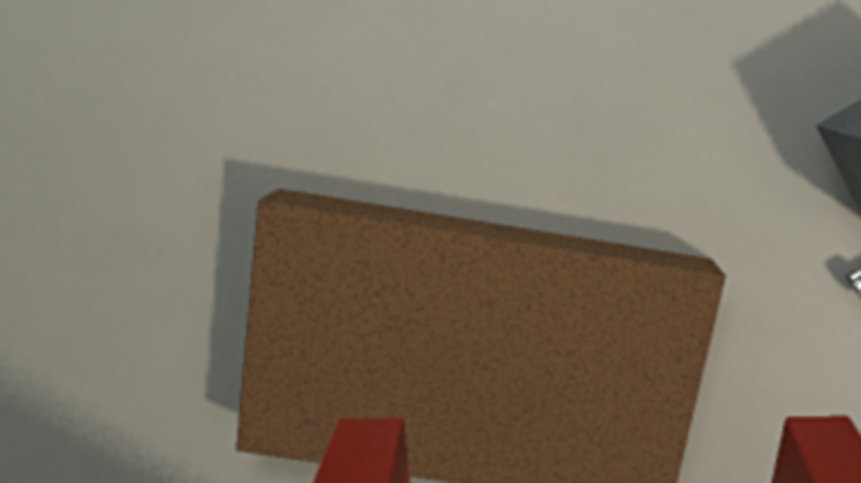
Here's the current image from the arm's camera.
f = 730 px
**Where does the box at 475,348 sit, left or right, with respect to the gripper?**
left

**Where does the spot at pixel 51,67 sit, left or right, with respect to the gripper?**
left

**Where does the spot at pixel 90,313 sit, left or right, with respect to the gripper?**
left

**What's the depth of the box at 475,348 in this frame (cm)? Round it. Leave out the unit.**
31

